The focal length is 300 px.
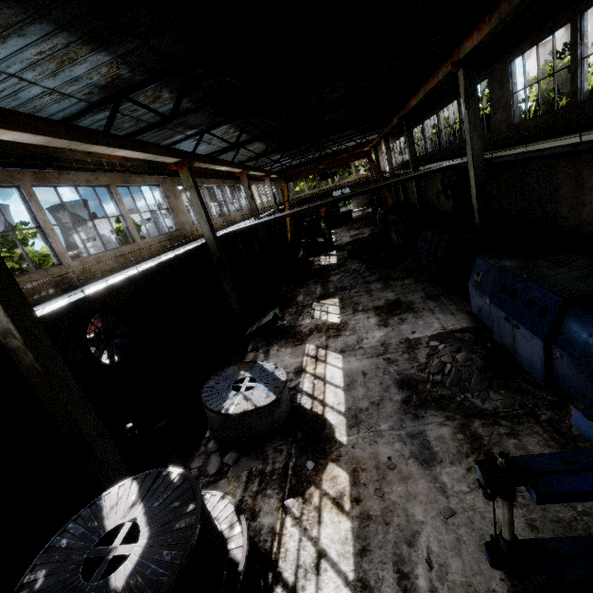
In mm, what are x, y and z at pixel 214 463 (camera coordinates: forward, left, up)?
(6641, 1797, -3654)

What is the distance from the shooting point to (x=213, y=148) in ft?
69.9

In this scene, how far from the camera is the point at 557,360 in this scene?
554cm

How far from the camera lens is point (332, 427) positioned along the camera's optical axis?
6640mm

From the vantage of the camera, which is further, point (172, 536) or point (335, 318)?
point (335, 318)

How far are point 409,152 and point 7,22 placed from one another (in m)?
21.3

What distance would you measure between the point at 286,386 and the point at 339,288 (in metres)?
8.74

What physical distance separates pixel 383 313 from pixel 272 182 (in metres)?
44.0

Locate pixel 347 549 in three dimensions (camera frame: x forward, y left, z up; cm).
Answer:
(437, -74, -364)

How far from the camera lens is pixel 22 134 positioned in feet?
21.9

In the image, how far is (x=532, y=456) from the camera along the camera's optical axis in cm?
321

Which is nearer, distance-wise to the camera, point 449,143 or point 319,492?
point 319,492

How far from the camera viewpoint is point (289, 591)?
4116 millimetres

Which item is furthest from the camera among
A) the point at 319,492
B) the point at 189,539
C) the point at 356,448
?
the point at 356,448

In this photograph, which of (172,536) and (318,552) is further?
(318,552)

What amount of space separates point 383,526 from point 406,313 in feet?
23.6

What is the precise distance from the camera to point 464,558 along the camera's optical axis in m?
3.90

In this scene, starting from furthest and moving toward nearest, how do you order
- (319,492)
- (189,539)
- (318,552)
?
(319,492) > (318,552) > (189,539)

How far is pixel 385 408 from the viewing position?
6.73 meters

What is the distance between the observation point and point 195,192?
1423 cm

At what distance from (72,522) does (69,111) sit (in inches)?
465

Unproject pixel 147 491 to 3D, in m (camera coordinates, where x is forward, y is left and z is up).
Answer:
(4.13, 2.03, -2.64)

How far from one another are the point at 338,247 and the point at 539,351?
65.3ft
